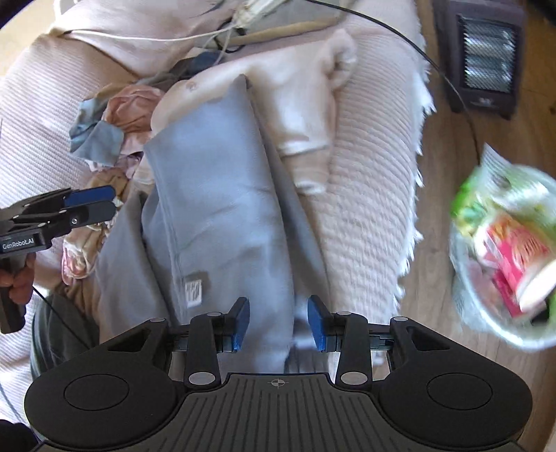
The actual distance between the surface at 281,151 and the surface at 186,105 is close to 18.0 centimetres.
The range from the camera to the surface at 281,151 is 23.6 centimetres.
The camera is separated from the surface at 294,214 by 21.2 centimetres.
The camera is separated from the surface at 180,122 by 24.7 centimetres.
Of the two, the surface at 186,105 and the surface at 266,226, the one nearest the camera is the surface at 266,226.
The Euclidean distance from the surface at 180,122 to the surface at 293,47 measures 15.7 centimetres.
